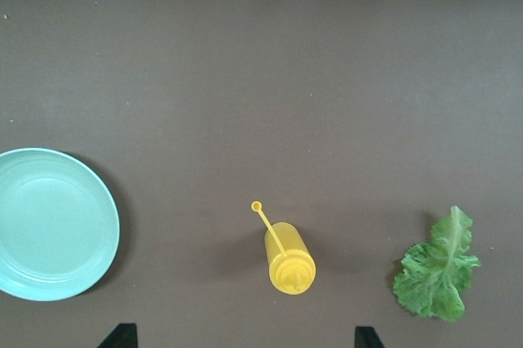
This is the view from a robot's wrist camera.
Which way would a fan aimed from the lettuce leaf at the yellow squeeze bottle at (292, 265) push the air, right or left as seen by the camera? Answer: left
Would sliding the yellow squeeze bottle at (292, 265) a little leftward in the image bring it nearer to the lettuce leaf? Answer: no
